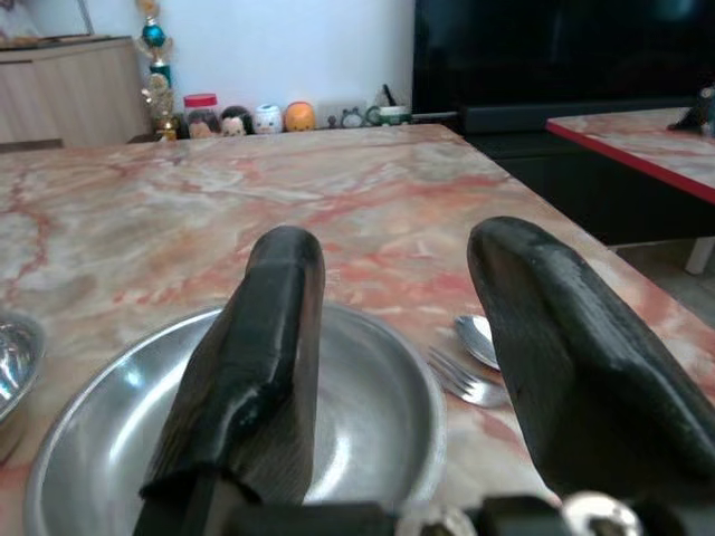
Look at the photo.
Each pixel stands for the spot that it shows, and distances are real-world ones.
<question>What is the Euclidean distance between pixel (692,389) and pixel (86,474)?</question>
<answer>approx. 25.0 centimeters</answer>
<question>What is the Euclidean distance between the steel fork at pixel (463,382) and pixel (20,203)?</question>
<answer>approx. 63.4 centimeters</answer>
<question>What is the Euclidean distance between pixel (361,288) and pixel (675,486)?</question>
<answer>approx. 32.4 centimeters</answer>
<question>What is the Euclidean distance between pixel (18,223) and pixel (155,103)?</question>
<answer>approx. 96.9 centimeters</answer>
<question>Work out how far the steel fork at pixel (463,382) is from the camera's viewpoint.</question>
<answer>approx. 27.7 centimeters</answer>
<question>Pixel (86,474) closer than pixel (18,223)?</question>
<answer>yes</answer>
